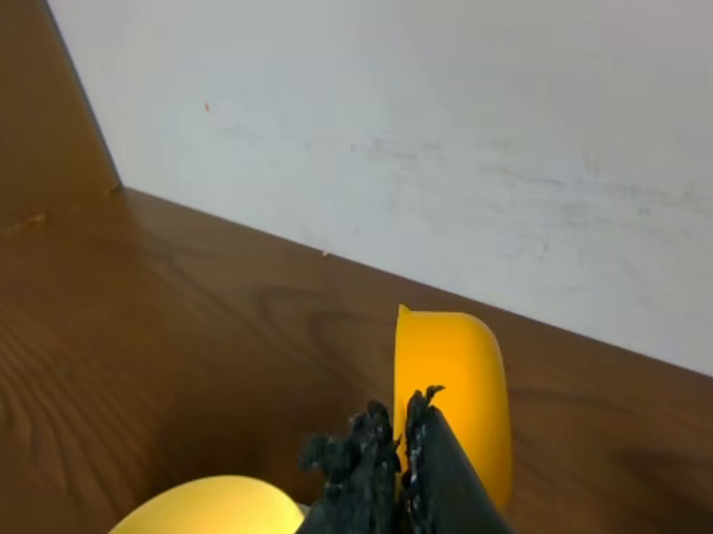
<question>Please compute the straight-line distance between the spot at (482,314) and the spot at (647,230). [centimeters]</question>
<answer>17.4 centimeters</answer>
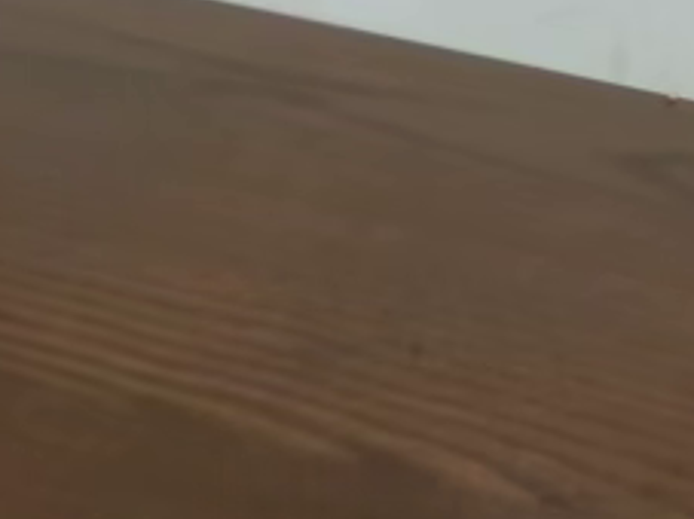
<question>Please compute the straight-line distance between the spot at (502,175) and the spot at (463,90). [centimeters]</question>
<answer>10.2 centimeters</answer>
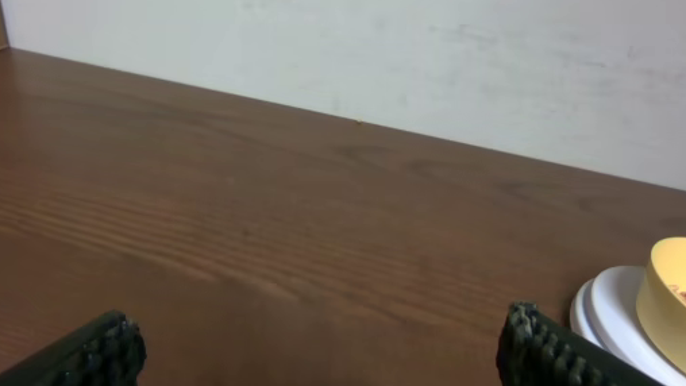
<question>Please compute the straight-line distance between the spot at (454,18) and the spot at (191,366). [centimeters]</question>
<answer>47.9 centimeters</answer>
